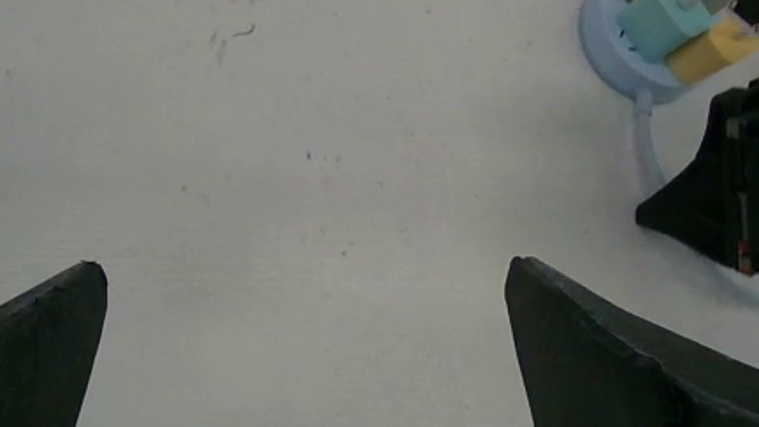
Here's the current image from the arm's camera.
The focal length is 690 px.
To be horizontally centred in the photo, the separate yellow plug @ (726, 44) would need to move left.
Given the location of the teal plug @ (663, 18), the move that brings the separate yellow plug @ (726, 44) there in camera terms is 4 cm to the left, 2 cm up and 1 cm forward.
